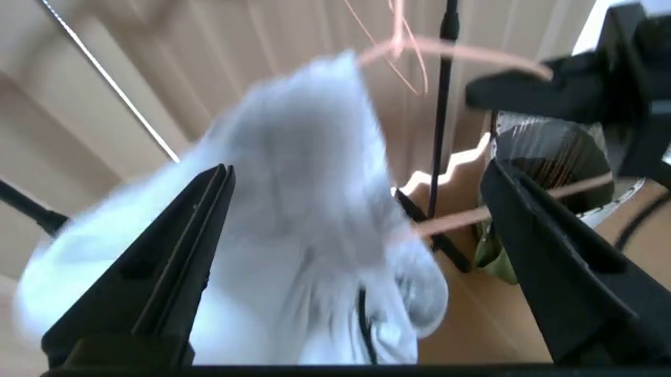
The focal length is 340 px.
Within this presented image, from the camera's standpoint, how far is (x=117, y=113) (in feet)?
1.907

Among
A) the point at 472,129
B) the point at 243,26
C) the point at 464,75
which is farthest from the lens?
the point at 472,129

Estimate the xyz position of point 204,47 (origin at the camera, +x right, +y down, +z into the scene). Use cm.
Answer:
(-22.5, -24.5, 60.0)

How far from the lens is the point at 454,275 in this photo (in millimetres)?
1165

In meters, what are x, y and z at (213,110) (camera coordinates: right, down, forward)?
(-0.251, -0.161, 0.717)

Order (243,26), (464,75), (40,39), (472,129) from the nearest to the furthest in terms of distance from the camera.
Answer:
(40,39) → (243,26) → (464,75) → (472,129)

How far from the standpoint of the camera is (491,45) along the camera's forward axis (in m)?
1.010

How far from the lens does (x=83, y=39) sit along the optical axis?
0.477 m

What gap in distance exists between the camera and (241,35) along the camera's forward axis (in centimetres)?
62.5

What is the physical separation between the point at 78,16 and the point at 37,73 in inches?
5.01

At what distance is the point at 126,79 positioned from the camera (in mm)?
537

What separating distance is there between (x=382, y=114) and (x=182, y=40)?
1.861ft

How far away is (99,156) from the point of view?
66.5cm

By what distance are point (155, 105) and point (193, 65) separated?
10.6cm

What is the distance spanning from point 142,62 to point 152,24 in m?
0.063

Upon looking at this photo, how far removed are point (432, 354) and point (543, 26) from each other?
1.077 metres

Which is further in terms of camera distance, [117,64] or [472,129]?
[472,129]

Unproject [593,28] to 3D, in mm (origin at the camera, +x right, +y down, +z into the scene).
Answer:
(889, -543, 1172)

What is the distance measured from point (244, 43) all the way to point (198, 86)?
0.123 meters

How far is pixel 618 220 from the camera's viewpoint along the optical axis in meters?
1.177

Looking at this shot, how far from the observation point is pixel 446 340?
1.056 meters

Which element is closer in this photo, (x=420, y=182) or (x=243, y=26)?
(x=243, y=26)

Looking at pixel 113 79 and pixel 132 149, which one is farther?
pixel 132 149
